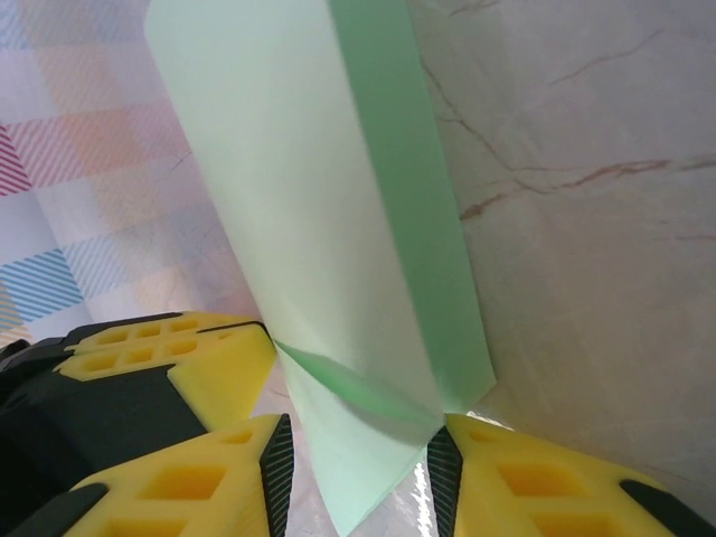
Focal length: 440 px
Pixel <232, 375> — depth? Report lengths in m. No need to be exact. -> 0.14m.
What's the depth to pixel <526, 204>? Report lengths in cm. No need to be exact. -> 7cm.
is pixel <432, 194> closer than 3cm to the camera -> No.
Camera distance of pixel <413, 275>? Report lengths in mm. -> 78mm.
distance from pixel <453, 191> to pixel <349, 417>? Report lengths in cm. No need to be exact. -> 7cm.
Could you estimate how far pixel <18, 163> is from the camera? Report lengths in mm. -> 579mm.
